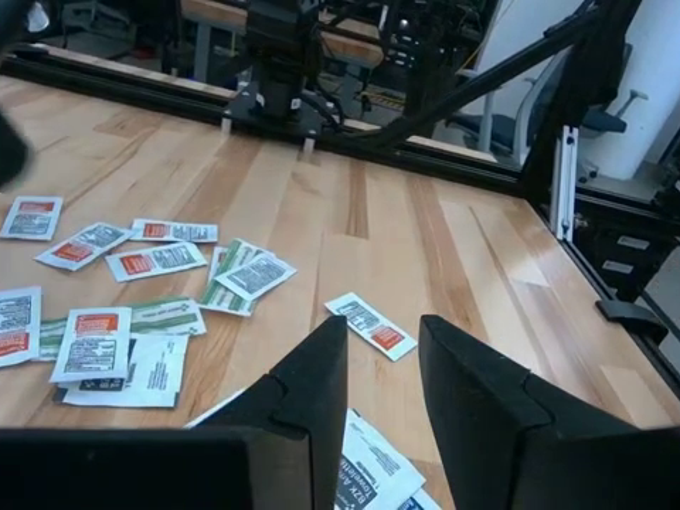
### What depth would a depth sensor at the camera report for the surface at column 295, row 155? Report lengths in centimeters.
about 56.8 cm

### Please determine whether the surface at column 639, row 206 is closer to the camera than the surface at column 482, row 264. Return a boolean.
false

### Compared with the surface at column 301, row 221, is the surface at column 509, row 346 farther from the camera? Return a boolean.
false

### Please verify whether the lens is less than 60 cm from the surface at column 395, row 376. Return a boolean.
true

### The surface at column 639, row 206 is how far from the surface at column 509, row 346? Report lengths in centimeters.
about 45.9 cm

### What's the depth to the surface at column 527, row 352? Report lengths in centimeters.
about 33.4 cm

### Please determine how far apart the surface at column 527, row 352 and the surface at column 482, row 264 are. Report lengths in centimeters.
about 12.0 cm

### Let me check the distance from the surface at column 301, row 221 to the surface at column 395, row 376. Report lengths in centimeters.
about 18.9 cm

